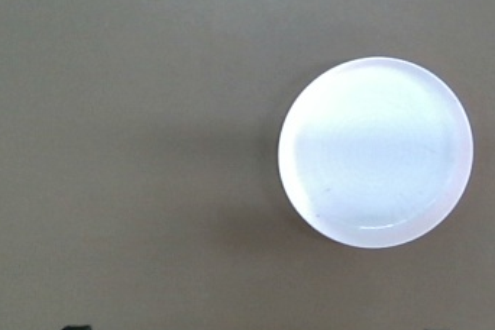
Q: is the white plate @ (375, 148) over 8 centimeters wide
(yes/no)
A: Yes.
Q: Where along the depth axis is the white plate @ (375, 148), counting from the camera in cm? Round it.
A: 55
